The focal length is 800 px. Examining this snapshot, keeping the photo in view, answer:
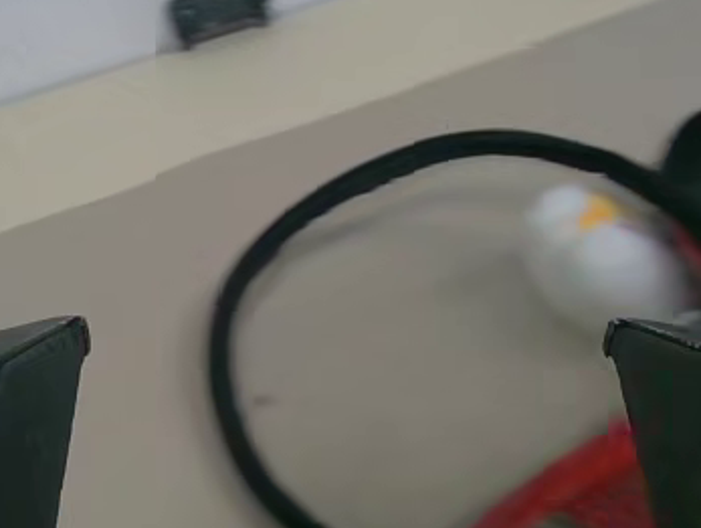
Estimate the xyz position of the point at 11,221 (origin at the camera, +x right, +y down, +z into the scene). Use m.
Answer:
(-0.192, -0.024, 0.443)

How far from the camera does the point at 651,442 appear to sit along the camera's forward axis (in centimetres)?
9.9

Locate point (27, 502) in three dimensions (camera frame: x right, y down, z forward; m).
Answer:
(-0.032, 0.024, 0.077)

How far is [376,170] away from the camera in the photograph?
33.7cm

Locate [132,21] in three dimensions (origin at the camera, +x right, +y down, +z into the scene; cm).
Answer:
(-17.3, -19.3, 63.0)

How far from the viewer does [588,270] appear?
27.4cm

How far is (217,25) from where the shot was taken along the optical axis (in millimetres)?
642

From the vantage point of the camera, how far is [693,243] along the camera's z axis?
273 mm

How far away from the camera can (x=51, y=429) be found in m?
0.09

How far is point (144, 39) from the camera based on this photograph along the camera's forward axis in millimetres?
640

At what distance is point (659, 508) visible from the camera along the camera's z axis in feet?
0.32

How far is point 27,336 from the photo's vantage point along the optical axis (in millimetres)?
88
